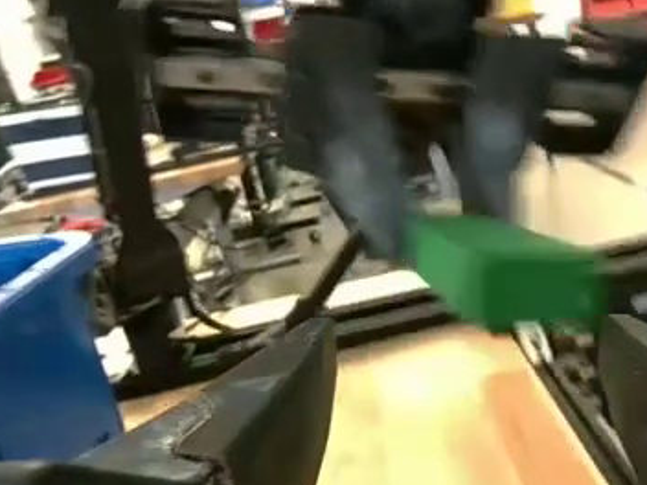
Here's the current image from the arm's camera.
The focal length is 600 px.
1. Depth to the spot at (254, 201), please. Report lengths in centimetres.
337.5 centimetres
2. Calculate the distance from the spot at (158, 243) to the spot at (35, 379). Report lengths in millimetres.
217 millimetres
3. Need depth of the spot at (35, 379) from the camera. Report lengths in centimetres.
40.5 centimetres
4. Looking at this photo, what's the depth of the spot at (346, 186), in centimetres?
17.4 centimetres
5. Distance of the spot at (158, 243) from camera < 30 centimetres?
No
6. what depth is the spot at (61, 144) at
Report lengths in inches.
81.8 inches
